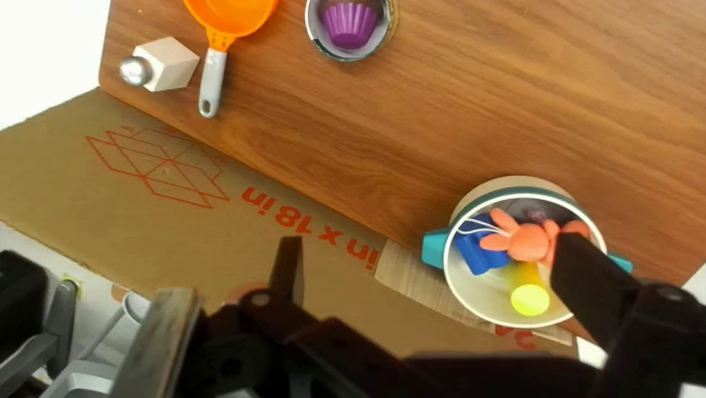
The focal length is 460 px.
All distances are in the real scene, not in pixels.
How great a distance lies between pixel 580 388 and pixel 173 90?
0.462 m

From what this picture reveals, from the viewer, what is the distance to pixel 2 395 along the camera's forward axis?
1390 mm

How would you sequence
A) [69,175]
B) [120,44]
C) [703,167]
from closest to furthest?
[703,167]
[69,175]
[120,44]

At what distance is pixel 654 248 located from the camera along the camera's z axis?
41.6 cm

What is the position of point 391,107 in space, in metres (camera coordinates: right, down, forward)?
(0.035, -0.085, 0.424)

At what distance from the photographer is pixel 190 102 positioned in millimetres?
466

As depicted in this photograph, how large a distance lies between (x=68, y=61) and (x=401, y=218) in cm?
129.3

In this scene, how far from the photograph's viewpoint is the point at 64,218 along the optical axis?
38.2 centimetres

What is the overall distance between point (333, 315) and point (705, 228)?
33.2 centimetres

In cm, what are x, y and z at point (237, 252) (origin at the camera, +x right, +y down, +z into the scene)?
(-10.8, 5.0, 42.8)

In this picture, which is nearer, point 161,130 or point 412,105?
point 412,105

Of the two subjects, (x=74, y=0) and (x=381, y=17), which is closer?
(x=381, y=17)

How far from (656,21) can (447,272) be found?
250 mm

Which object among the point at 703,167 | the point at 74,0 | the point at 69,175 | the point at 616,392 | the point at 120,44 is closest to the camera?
the point at 616,392

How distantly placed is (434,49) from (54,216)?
349 millimetres

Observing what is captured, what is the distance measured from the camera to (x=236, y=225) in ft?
1.482

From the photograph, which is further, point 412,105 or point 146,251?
point 412,105

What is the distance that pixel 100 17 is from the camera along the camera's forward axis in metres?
1.246

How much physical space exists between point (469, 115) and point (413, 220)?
0.380 ft

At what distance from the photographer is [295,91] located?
1.446 feet

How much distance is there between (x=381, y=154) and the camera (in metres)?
0.442

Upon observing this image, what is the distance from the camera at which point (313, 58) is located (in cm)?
42.6

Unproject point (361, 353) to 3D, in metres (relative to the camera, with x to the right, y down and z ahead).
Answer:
(0.002, 0.029, 0.088)
